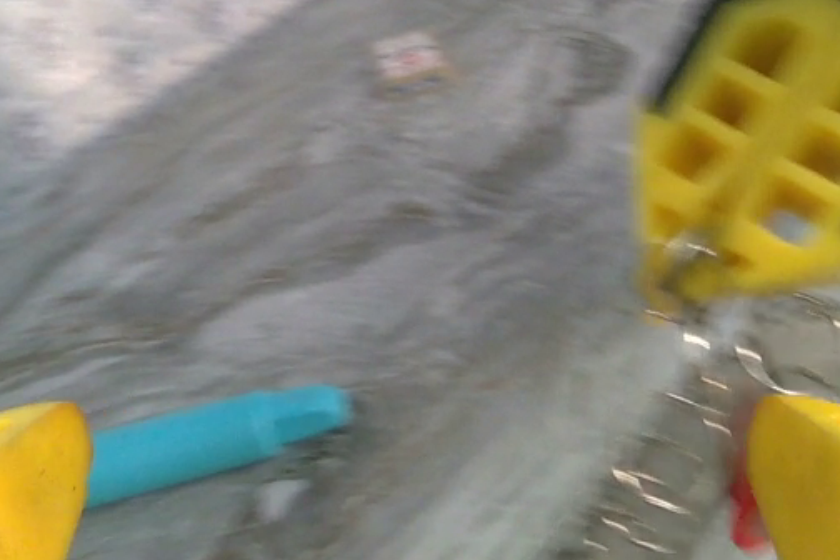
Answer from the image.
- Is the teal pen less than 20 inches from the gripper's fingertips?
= Yes
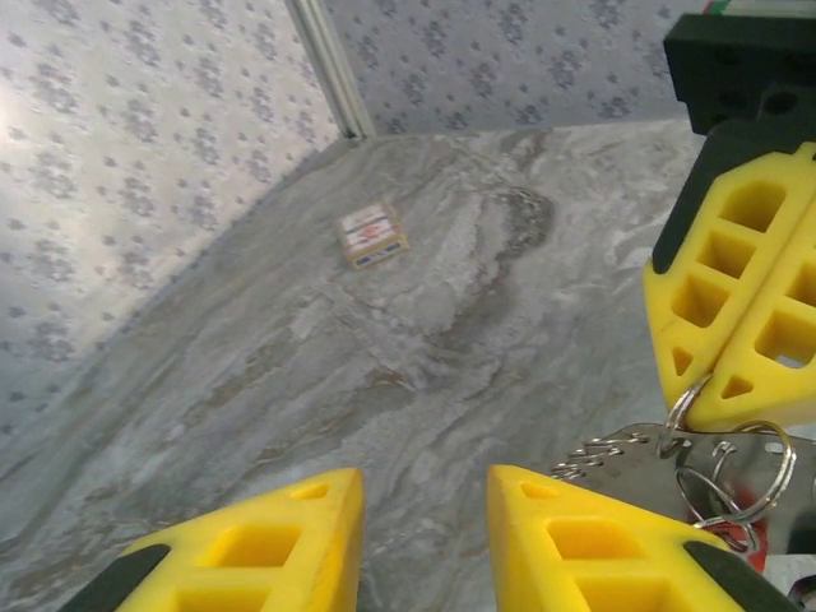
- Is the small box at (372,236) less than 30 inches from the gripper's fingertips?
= Yes
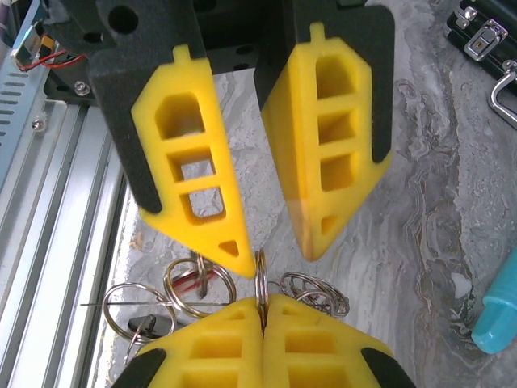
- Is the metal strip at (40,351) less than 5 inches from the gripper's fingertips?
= No
